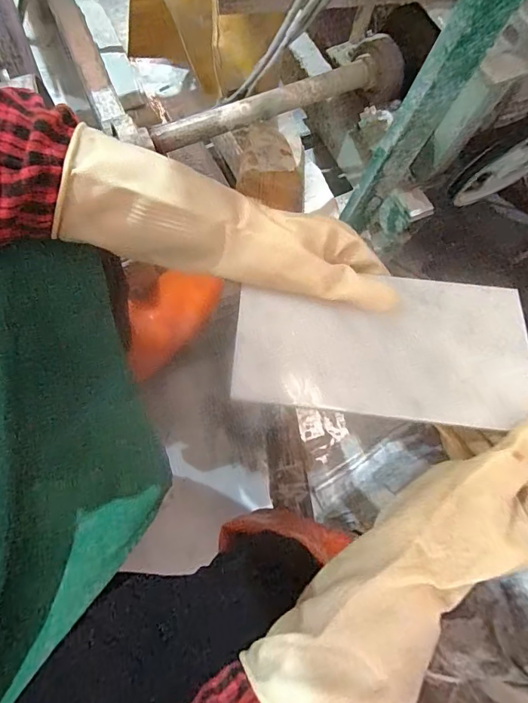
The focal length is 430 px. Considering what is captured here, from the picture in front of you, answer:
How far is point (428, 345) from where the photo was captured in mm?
310

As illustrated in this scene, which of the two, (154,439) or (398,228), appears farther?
(398,228)

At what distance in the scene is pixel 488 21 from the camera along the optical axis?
0.950 ft

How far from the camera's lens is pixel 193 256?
0.288 m

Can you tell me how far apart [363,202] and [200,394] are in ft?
2.186

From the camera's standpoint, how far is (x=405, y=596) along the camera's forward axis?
282 millimetres

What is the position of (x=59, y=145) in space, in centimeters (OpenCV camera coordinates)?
(-12.2, -12.4, 22.5)

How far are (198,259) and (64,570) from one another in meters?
0.274

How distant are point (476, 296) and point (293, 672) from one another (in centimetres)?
25.5

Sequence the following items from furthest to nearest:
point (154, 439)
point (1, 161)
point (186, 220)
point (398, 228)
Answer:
point (398, 228)
point (154, 439)
point (186, 220)
point (1, 161)

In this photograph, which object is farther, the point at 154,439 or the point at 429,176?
the point at 429,176

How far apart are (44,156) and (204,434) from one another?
0.931 m

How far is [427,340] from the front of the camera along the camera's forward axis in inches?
12.21

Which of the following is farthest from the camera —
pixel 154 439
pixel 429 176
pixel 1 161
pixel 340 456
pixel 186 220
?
pixel 340 456

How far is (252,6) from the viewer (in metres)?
0.493

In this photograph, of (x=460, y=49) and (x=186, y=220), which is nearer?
(x=186, y=220)

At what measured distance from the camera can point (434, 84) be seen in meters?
0.346

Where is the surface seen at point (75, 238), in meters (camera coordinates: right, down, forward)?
(-0.123, -0.075, 0.258)

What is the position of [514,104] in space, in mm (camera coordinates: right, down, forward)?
(371, -375, 607)

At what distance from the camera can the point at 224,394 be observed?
107.7cm

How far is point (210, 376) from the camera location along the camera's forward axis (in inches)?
41.78

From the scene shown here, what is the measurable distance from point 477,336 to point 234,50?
2.045 feet

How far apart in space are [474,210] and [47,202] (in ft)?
4.556
